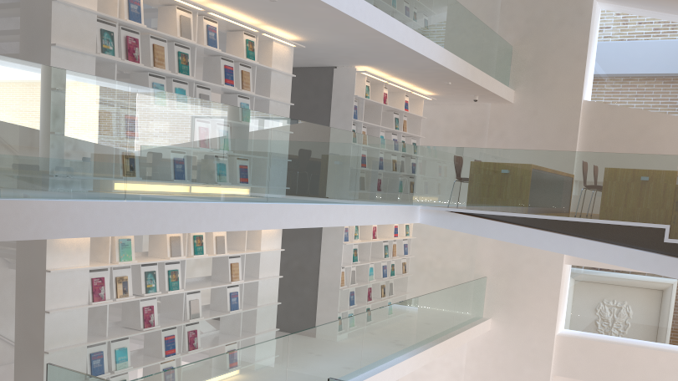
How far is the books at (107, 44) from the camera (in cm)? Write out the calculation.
Edges: (106, 29), (108, 54)
Physical span: about 20.5 cm
Span in the image = sqrt((108 - 106)^2 + (54 - 29)^2) = 25 px
Focal length: about 740 px
Depth = focal length * physical span / span in the image = 740 * 20.5 / 25 = 606.8 cm
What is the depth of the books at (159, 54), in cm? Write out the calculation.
Edges: (158, 44), (159, 68)
Physical span: about 21.5 cm
Span in the image = sqrt((159 - 158)^2 + (68 - 44)^2) = 24 px
Depth = focal length * physical span / span in the image = 740 * 21.5 / 24 = 662.9 cm
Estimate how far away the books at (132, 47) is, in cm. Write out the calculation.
Edges: (132, 36), (133, 61)
Physical span: about 22.0 cm
Span in the image = sqrt((133 - 132)^2 + (61 - 36)^2) = 25 px
Depth = focal length * physical span / span in the image = 740 * 22.0 / 25 = 651.2 cm
